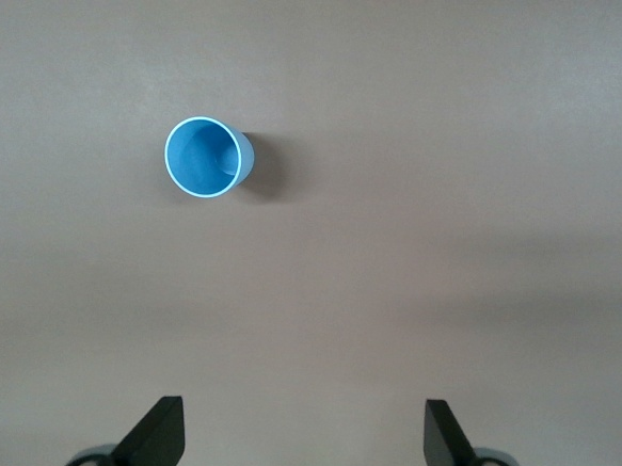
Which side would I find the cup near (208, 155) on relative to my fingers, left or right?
Left.
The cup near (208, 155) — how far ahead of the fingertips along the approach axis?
36cm.
